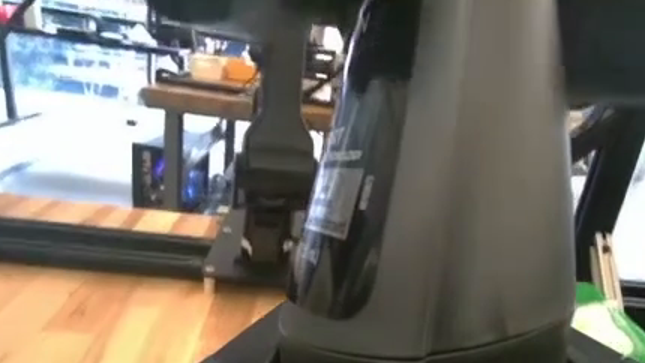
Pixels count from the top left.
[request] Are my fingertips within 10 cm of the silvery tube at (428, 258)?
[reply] yep
